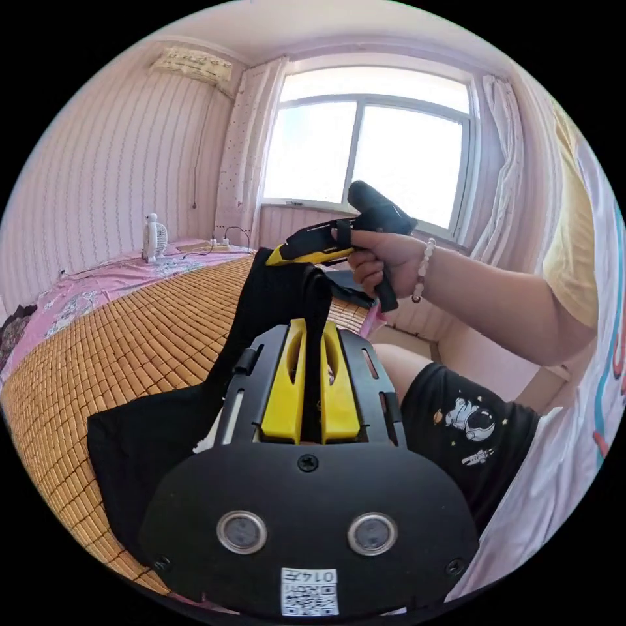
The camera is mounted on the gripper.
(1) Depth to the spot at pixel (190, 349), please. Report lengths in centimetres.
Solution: 42 cm
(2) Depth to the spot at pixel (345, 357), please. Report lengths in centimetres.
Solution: 9 cm
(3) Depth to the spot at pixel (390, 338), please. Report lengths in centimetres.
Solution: 177 cm
